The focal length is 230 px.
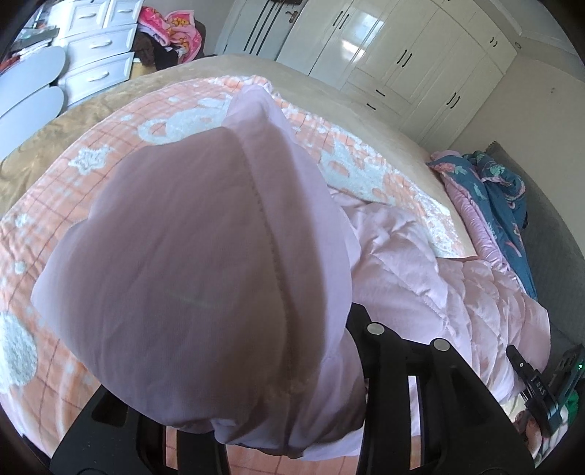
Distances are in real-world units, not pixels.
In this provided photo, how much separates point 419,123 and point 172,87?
2760 millimetres

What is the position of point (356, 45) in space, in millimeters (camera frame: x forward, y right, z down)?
(1707, 687, -1995)

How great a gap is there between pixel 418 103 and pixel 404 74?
39.4 cm

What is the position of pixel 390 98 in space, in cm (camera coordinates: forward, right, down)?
(207.6, 113.2, -154.8)

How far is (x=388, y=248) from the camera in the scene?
0.166m

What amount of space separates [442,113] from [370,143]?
7.406 ft

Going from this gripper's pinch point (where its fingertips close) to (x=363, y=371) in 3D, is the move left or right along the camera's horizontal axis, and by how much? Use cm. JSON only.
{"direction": "right", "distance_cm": 2.3}

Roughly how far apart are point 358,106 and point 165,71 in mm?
1191

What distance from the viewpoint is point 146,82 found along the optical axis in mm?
403

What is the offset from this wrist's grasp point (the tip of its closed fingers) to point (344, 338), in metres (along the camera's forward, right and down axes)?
(-0.061, 0.018, 0.001)

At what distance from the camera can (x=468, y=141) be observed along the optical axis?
1987mm

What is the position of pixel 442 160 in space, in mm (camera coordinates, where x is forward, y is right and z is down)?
(1137, 944, -456)

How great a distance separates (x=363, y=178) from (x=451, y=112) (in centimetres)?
265.8

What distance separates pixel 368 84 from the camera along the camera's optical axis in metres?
2.020

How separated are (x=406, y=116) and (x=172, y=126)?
8.924 feet

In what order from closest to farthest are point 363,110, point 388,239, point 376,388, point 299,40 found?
point 376,388, point 388,239, point 363,110, point 299,40

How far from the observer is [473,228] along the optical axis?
30.73 inches

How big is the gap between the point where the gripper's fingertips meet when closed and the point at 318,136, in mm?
524

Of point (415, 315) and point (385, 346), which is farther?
point (415, 315)

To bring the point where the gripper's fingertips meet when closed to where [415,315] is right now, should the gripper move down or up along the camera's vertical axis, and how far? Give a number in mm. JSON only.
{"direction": "down", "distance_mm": 20}

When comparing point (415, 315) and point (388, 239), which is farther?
point (388, 239)

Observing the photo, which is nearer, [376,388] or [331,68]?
[376,388]

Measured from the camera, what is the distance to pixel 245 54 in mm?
1055

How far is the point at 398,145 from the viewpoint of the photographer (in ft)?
3.579

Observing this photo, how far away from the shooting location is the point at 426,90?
188.0 cm

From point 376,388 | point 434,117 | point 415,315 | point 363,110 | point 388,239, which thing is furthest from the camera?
point 434,117

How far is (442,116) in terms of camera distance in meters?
2.046
